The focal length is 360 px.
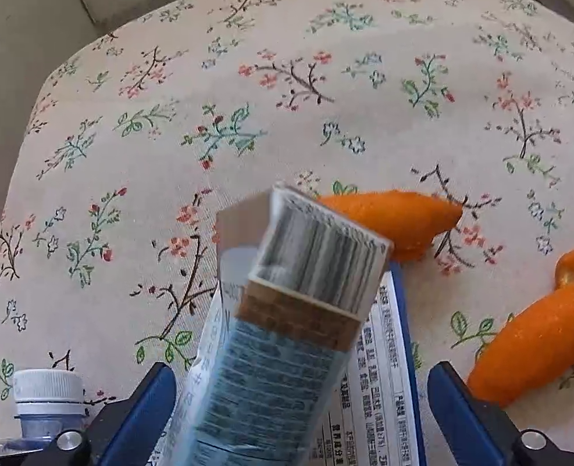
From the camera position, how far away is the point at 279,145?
0.571 ft

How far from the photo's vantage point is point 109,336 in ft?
0.47

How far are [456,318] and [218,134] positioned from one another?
0.14 metres

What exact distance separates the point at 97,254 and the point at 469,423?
0.17 meters

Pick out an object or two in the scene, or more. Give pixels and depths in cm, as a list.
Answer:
- floral tablecloth [362,68]: 18.9 cm
- light-blue milk carton [263,388]: 6.8 cm
- flat blue-and-white box [379,417]: 10.2 cm
- white cap [42,405]: 9.6 cm

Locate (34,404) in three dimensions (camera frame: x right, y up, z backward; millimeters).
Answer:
(-95, -59, -96)

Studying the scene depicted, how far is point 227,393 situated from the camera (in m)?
0.07

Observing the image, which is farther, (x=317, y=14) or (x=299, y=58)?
(x=317, y=14)

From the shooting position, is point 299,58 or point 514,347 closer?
point 514,347

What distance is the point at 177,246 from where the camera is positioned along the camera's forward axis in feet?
0.52

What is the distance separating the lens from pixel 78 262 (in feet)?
0.54

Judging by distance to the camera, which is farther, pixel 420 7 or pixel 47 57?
pixel 47 57

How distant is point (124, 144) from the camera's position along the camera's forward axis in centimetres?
19.0

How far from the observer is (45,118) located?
0.23 meters

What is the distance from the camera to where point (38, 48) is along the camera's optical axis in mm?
446

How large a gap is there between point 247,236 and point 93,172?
15.5cm

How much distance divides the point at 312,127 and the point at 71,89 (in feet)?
0.70

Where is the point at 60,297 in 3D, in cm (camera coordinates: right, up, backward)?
(-11.7, -3.0, -15.7)
